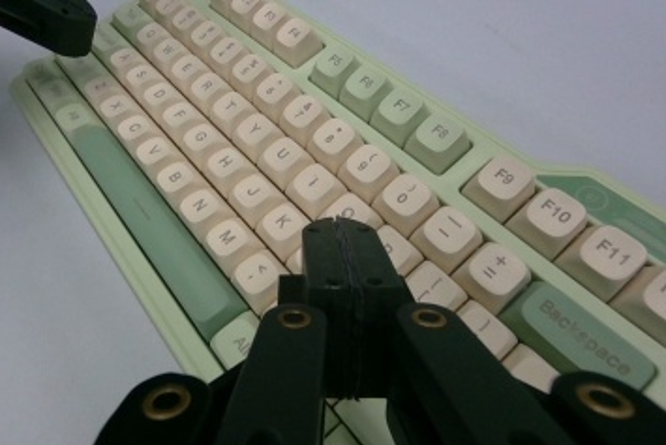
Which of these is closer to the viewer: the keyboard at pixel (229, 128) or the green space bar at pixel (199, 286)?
It's the green space bar.

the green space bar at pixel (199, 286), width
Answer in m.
I'd put it at 0.017 metres.

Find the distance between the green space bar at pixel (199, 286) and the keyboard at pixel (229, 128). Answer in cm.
About 7.2 centimetres apart.

